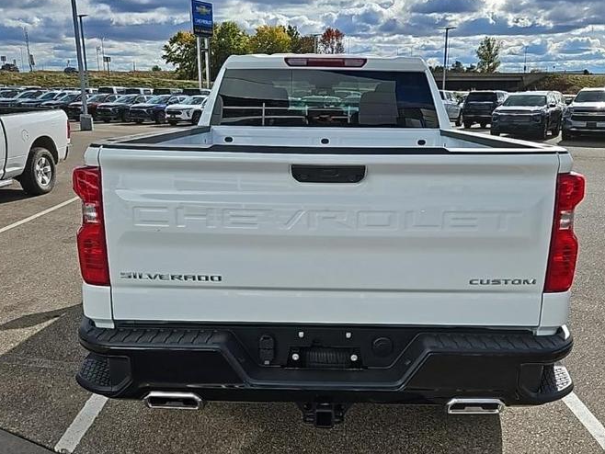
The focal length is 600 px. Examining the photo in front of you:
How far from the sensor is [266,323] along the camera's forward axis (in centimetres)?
265

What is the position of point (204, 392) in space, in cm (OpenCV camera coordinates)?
(-44, 74, 267)

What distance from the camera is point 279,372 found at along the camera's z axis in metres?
2.66

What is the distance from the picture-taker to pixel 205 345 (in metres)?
2.58

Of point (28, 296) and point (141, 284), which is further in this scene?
point (28, 296)

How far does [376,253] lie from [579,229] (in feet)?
21.7

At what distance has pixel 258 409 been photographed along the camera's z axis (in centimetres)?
362

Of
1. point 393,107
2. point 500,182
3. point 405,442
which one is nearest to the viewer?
point 500,182

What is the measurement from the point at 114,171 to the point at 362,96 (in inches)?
107

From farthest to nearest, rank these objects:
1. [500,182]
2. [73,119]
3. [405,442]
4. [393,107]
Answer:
[73,119] > [393,107] > [405,442] > [500,182]

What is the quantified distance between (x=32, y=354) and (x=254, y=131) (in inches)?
91.1

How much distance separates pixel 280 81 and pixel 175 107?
88.3 feet

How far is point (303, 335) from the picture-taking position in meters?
2.65

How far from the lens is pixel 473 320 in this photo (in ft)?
8.52

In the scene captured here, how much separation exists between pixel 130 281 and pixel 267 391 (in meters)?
0.77

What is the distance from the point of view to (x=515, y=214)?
8.13 feet

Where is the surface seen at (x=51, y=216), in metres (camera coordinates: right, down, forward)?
(-3.68, -0.15, 8.85)

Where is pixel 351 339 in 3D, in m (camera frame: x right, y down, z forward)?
(0.22, 0.50, 2.65)

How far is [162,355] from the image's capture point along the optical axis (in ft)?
8.48

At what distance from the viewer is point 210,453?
3205 millimetres

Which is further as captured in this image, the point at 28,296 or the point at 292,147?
the point at 28,296

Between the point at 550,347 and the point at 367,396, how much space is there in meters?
0.81

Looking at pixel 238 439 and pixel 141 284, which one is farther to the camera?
pixel 238 439
